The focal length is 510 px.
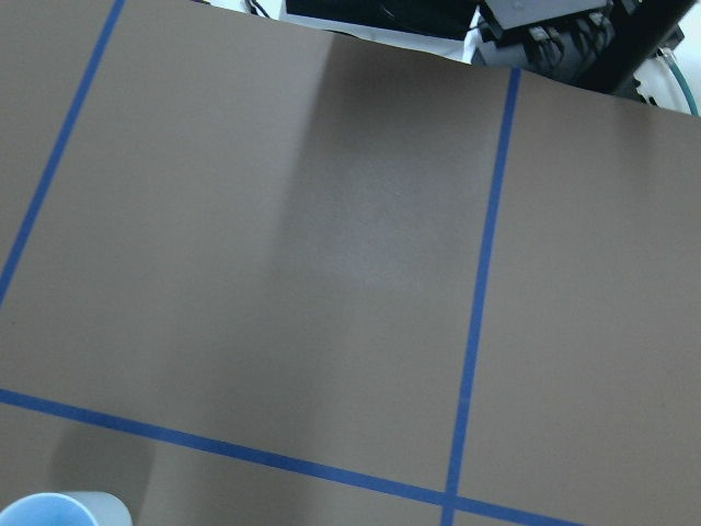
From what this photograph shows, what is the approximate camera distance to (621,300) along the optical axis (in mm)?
459

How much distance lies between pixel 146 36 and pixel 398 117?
0.858 ft

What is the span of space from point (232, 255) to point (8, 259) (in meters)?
0.192

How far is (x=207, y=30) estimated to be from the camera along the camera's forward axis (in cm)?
50.4

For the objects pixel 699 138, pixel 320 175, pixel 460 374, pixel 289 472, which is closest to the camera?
pixel 289 472

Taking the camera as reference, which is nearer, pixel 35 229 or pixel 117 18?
pixel 35 229

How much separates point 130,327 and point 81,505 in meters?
0.147

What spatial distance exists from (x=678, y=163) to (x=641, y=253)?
0.106 metres

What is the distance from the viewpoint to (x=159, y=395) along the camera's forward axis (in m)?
0.416

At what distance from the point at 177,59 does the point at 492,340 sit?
399 millimetres

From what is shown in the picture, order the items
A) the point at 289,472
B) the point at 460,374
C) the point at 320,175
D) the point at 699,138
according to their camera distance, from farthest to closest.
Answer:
the point at 699,138
the point at 320,175
the point at 460,374
the point at 289,472

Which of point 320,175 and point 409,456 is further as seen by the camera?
point 320,175

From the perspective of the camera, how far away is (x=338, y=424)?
0.419 metres

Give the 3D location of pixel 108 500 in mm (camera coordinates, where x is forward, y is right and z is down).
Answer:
(368, -177, 175)

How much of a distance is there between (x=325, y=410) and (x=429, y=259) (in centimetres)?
16.1

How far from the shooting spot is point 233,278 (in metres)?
0.443

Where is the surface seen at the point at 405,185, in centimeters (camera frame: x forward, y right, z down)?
(47.5, 5.2, -7.1)

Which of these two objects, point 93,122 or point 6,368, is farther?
point 93,122

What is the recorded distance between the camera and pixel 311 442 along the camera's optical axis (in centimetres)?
41.4

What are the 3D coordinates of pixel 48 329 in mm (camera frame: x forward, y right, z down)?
(424, -254, 57)

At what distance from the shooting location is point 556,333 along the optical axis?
0.448m

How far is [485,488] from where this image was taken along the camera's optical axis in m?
0.413

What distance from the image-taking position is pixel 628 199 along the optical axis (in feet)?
1.589
